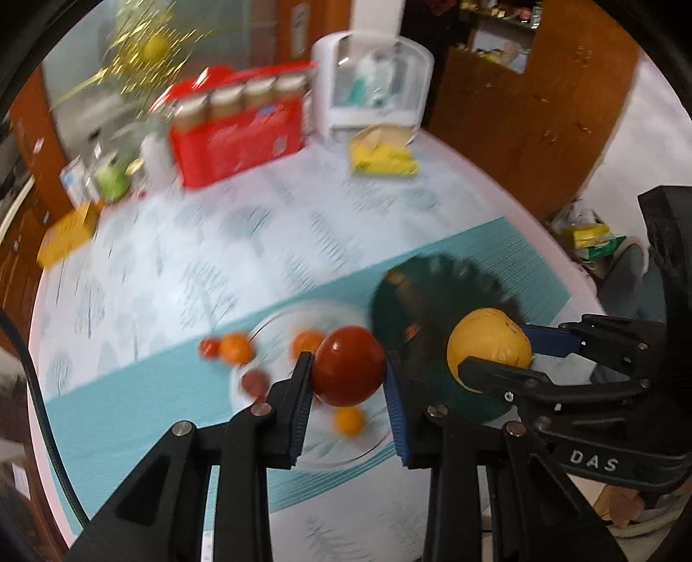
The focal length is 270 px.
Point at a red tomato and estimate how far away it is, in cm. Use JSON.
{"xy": [349, 359], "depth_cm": 10.5}
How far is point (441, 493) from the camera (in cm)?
4.6
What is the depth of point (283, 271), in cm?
35.8
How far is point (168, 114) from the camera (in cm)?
28.9
